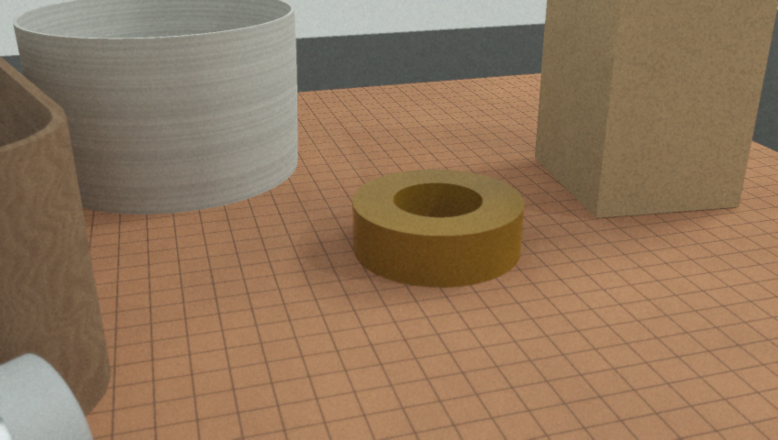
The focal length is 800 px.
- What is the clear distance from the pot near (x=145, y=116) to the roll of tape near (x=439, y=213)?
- approximately 5.7 cm
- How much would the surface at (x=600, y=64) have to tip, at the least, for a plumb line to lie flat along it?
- approximately 0°
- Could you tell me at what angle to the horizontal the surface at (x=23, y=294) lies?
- approximately 90°
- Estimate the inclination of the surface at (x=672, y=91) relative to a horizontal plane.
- approximately 90°
